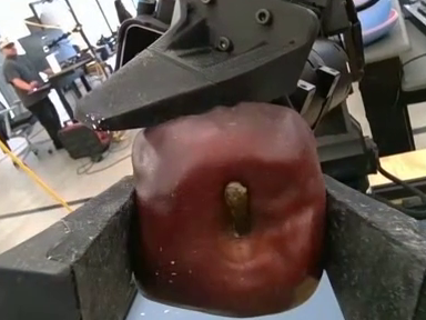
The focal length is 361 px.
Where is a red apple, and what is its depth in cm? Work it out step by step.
Location: (229, 197)
Edges: (137, 209), (324, 209)
Size in the image = 324 − 137 = 187 px
Physical size ≈ 4.6 cm
Distance from the camera = focal length × physical size / size in the image = 361 × 4.6 / 187 = 8.9 cm
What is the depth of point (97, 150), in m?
3.93
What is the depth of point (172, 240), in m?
0.08
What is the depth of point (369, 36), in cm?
76.7
